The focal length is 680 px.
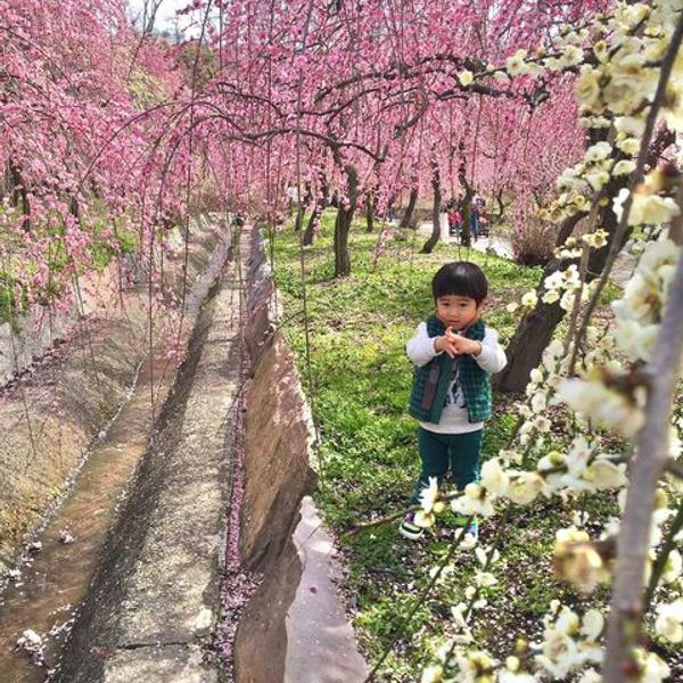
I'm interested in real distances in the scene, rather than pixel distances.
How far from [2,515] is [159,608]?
2.03 metres

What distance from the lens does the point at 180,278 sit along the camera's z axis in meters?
13.8

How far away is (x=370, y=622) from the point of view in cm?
284

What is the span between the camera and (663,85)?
2.23 ft

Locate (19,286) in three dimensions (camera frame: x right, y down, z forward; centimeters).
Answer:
(-356, -61, 752)

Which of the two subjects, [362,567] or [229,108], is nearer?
[362,567]

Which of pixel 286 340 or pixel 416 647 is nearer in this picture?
pixel 416 647

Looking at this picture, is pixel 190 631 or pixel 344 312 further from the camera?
pixel 344 312

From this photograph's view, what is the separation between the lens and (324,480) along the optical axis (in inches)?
155

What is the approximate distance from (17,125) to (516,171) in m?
10.6

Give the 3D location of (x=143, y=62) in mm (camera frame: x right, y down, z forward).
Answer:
(-1904, -2694, 6543)

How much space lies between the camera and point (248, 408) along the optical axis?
20.6 feet

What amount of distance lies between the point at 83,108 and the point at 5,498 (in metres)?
2.96

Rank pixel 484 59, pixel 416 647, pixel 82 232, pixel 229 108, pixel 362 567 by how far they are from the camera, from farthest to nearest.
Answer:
1. pixel 82 232
2. pixel 229 108
3. pixel 484 59
4. pixel 362 567
5. pixel 416 647

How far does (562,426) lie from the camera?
4344 mm

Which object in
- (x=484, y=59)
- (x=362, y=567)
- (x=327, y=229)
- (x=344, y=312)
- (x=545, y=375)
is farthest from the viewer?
(x=327, y=229)

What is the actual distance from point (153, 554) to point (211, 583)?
50 cm

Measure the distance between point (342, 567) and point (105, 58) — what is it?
4.89 metres

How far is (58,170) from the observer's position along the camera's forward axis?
501 cm

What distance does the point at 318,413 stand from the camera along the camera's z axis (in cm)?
494

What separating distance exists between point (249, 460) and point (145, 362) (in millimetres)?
4620

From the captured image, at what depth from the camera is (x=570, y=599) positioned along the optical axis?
279 cm

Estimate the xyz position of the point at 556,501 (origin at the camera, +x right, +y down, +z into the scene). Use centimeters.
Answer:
(112, 83, 354)
